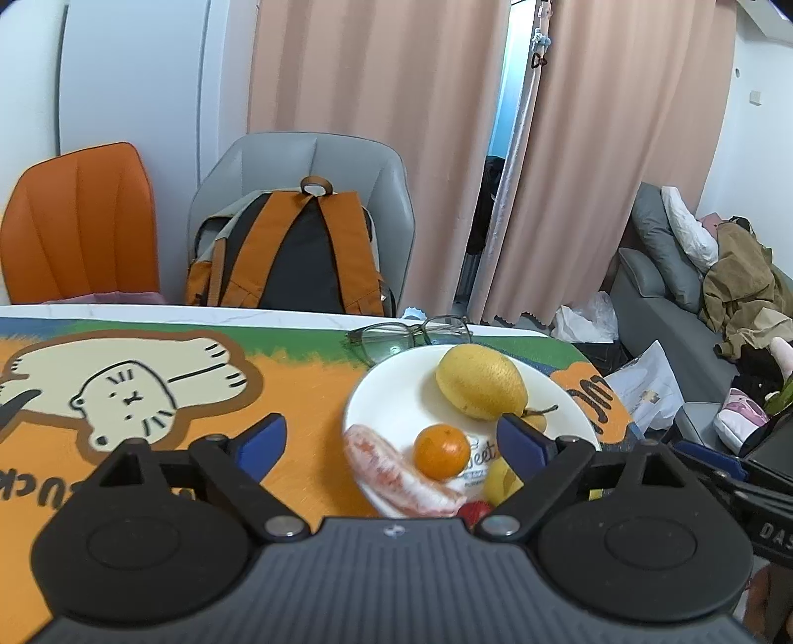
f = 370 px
Find the true width of the large yellow pear at 480,381.
Answer:
approx. 8.1cm
Depth comparison between the large yellow pear at 480,381 and the backpack at 282,249: which is farther?
Answer:
the backpack
camera to the white plate at 397,399 distance pls
Answer:
approx. 30.0cm
